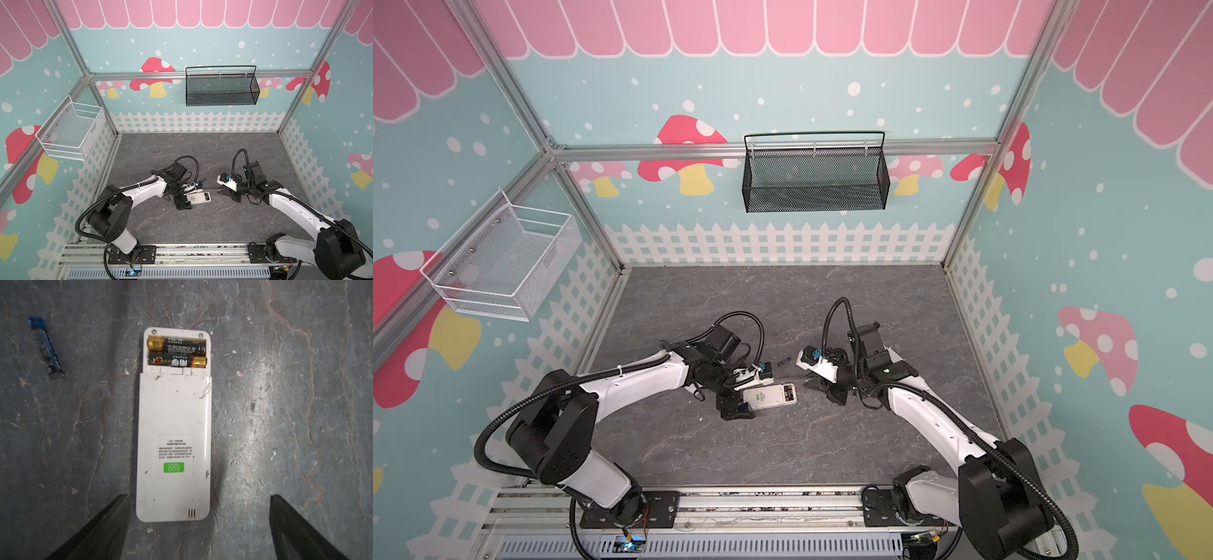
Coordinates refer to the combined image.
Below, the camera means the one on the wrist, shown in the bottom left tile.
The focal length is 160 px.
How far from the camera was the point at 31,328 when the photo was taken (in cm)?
12.5

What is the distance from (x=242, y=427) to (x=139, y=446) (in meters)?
0.088

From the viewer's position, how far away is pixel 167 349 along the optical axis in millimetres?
120

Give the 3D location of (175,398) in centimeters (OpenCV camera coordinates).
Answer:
(-0.7, -1.5, 11.9)

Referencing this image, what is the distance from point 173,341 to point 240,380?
0.065 meters

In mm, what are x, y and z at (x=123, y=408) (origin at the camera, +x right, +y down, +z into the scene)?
(-51, -9, 135)

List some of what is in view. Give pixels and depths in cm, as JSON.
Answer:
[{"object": "white remote", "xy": [173, 429], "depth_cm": 11.9}, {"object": "grey table", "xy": [287, 401], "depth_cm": 13.7}, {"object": "blue battery", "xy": [45, 347], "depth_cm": 12.4}]

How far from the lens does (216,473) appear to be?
0.448ft

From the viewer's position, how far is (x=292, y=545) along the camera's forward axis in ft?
0.243

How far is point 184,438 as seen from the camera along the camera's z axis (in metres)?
0.119

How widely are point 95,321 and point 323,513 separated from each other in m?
0.257

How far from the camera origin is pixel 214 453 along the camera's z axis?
0.447ft

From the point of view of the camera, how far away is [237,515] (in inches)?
5.38

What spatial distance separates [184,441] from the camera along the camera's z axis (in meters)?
0.119

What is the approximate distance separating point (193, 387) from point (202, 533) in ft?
0.380
